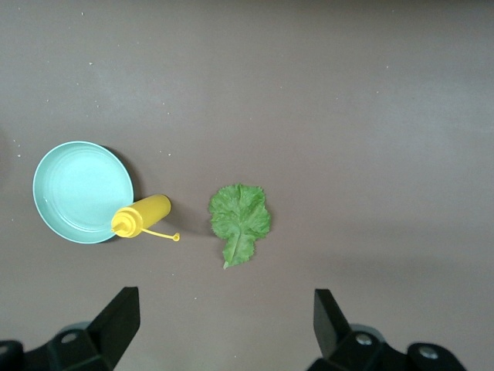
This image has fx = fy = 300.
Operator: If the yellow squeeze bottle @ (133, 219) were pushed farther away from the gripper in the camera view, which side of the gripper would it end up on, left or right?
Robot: left
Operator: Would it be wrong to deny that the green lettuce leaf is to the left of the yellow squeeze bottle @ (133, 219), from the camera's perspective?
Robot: no
